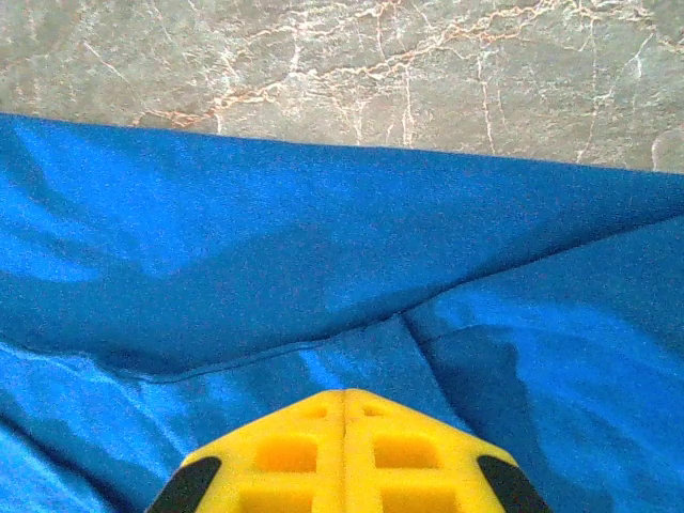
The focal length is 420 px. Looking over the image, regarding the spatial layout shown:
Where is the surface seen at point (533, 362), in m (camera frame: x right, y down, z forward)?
(0.050, 0.030, 0.112)

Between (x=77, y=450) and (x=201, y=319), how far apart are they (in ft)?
0.35

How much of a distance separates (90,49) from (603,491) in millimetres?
236

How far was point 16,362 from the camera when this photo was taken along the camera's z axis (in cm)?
20.1

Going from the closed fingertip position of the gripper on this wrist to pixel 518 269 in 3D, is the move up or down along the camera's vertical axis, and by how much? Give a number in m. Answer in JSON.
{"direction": "up", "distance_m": 0.031}

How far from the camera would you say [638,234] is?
4.00 inches

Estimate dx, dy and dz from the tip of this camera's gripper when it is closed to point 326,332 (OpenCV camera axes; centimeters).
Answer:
(-0.7, -0.9, 4.2)

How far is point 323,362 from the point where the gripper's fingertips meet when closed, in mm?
36

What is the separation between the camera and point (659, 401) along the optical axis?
4.00 inches

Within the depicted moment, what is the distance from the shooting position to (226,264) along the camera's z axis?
5.85 inches

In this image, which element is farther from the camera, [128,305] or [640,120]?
[128,305]

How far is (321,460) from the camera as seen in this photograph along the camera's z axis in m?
0.06

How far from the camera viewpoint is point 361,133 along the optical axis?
136 millimetres

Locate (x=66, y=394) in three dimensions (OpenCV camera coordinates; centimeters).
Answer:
(-12.9, 6.5, 19.1)

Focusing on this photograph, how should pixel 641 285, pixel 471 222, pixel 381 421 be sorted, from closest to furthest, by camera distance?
pixel 381 421
pixel 641 285
pixel 471 222

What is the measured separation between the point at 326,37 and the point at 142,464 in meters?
0.19

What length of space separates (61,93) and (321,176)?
0.13 m

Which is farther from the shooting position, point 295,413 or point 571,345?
point 571,345

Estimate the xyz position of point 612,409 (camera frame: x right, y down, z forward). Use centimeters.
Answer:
(6.8, 4.0, 10.5)

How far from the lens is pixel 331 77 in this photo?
0.14 m

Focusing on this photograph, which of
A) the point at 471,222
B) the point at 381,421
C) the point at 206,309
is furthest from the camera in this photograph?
the point at 206,309

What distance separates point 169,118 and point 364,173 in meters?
0.08

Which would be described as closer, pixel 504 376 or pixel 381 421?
pixel 381 421

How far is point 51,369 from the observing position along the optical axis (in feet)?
0.63

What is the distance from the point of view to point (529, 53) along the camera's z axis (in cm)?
11.7

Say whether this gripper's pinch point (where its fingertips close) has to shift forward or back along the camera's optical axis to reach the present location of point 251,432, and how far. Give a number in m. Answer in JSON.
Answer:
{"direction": "back", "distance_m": 0.022}
